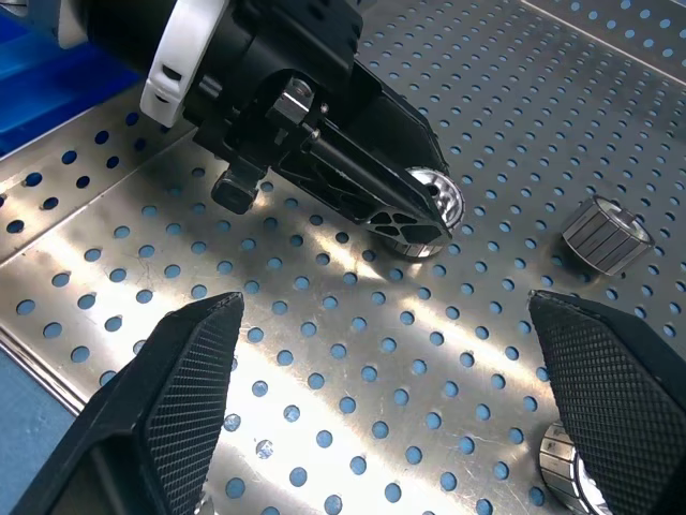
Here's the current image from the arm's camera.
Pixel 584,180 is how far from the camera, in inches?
~10.3 inches.
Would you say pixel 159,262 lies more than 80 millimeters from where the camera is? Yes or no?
Yes.
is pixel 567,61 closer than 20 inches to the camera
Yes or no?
Yes.
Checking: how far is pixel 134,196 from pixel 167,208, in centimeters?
~1.6 centimeters.
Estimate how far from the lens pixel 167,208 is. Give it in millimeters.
~194 millimeters.
